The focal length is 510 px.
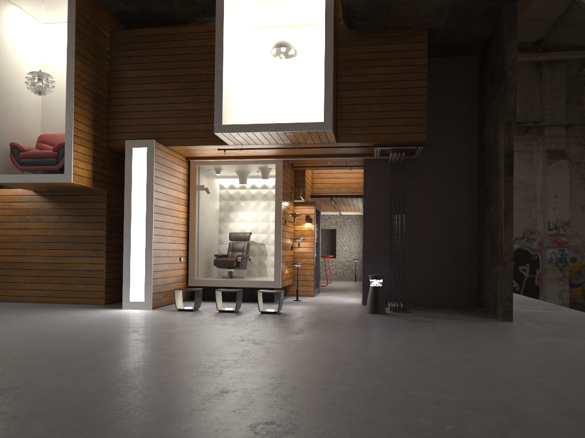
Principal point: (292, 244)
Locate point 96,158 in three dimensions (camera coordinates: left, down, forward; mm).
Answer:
(3654, -1609, 9449)

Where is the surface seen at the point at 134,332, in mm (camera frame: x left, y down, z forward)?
(2042, 1147, 6542)

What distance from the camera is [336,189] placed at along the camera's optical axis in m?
13.5

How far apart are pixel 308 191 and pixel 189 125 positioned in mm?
4200

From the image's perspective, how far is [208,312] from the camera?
8.86m

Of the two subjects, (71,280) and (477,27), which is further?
(71,280)

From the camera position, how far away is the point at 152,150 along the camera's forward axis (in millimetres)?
9167

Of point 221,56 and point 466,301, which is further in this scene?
point 466,301

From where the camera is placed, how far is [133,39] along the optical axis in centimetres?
979

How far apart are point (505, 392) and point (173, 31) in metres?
8.70

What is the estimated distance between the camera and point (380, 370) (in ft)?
15.1

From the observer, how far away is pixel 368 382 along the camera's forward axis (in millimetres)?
4165

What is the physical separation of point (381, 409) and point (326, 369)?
1196mm

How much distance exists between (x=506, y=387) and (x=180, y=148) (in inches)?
299

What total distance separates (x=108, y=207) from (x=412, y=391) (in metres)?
7.72

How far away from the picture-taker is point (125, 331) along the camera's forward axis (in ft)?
21.7

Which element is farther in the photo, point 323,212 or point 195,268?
point 323,212

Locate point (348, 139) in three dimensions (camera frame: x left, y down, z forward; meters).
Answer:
(-1.01, -1.89, 9.12)

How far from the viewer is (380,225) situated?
34.1 feet

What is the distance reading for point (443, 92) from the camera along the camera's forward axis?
33.6 ft

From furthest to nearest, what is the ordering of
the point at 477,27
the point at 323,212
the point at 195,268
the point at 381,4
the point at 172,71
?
the point at 323,212 → the point at 195,268 → the point at 172,71 → the point at 477,27 → the point at 381,4

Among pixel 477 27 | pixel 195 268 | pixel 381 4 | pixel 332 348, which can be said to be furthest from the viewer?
pixel 195 268

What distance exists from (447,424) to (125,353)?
3371mm
